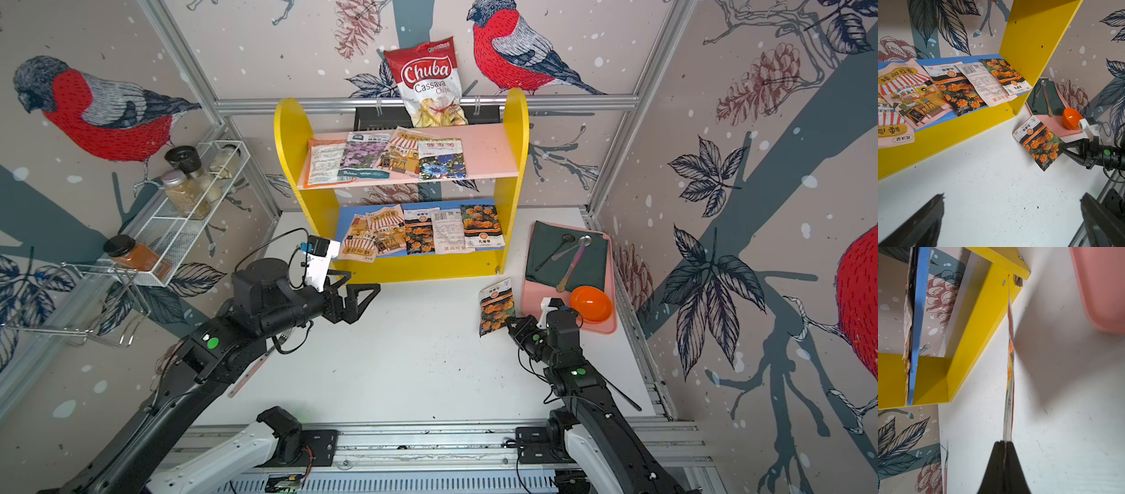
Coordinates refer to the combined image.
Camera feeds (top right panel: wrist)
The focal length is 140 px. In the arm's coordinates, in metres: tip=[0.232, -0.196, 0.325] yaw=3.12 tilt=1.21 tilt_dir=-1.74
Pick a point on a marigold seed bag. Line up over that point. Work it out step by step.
Marigold seed bag: pixel (1040, 143)
Spot straight below the gripper: (964, 235)
Offset right in the picture ≈ 0.193 m
Offset up in the picture ≈ 0.235 m
Picture right, in the arm's axes = (cos(yaw), sin(yaw)) = (cos(3.12), sin(3.12)) = (-1.000, 0.022)
Picture up, in the arm's axes = (-sin(yaw), cos(yaw)) = (-0.022, -1.000)
Move = offset right · picture right + offset up · picture up = 0.193 · (-1.000, 0.022) + 0.235 · (-0.022, -1.000) = (-0.198, -0.231) m
New position = tip + move = (0.232, -0.196) + (-0.198, -0.231) = (0.034, -0.427) m
Distance to move = √((-0.198)² + (-0.231)²) = 0.304 m
Lined up before the move (within 0.02 m)? 0.304 ≥ 0.02, so no
